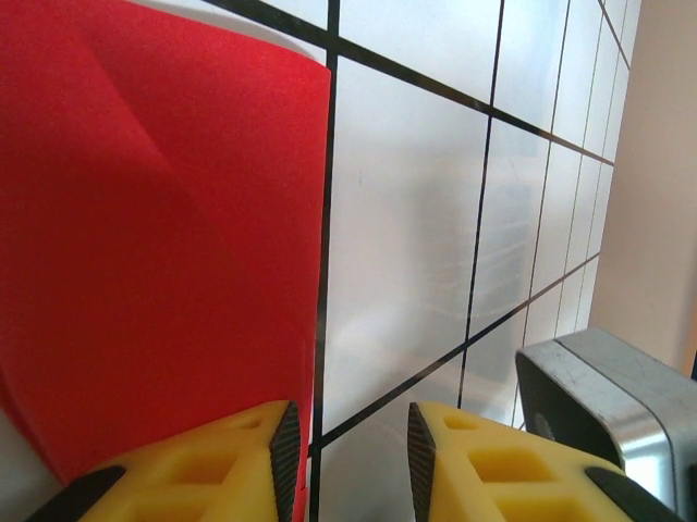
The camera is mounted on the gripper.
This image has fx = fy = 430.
**How far does the camera sit from the paper at (163,239)? Round it.**
7 centimeters

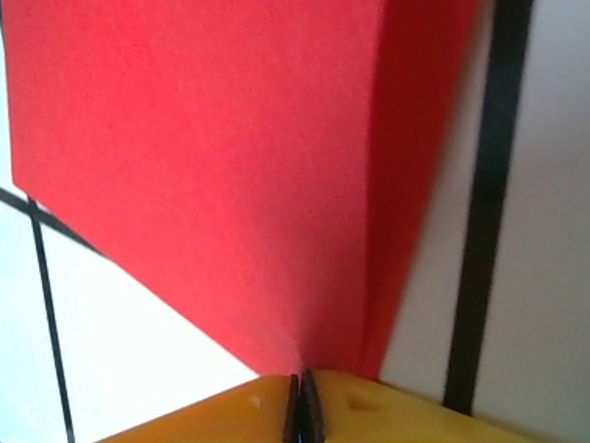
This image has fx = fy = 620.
**How far does the camera sit from the paper at (230,75)? Round it.**
8 centimeters

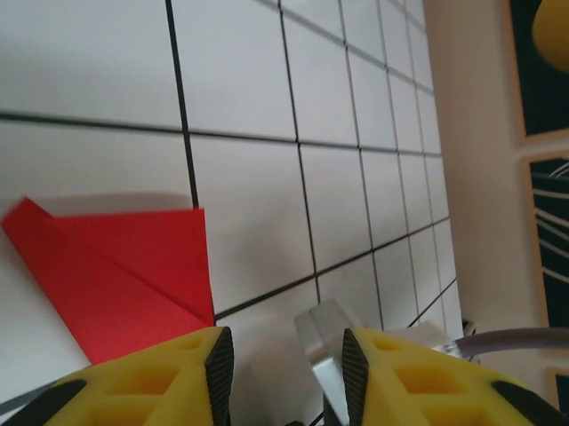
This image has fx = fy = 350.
**How far does the camera sit from the paper at (116,276)? Round it.**
15 centimeters

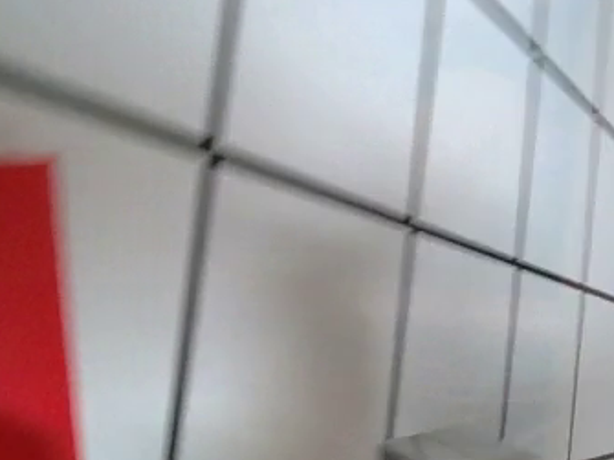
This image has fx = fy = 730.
**How far does the camera sit from the surface at (145,41)? Round it.**
16 centimeters

